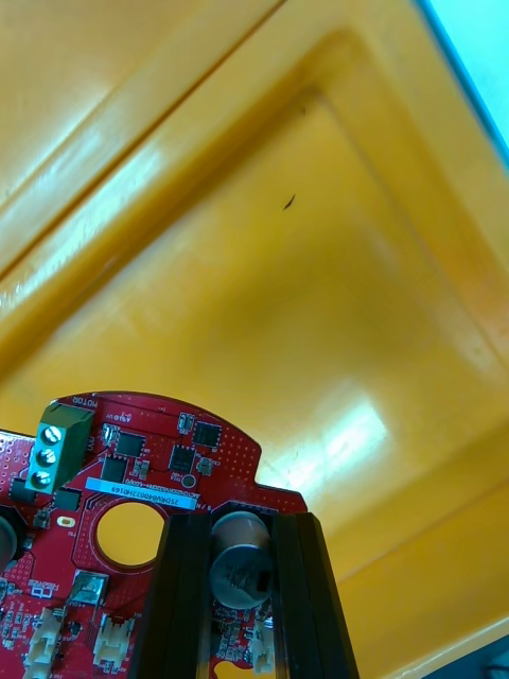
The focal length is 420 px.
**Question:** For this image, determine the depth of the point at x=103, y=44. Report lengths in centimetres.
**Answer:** Approximately 18.0 centimetres.

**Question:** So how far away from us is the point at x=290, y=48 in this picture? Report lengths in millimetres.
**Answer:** 179 millimetres.

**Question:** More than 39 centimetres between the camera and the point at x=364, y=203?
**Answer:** no

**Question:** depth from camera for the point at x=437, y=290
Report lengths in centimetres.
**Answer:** About 22.2 centimetres.

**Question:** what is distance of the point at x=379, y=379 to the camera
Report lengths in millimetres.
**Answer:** Close to 240 millimetres.

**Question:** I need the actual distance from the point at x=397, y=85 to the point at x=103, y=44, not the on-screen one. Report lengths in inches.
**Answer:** Roughly 5.2 inches.

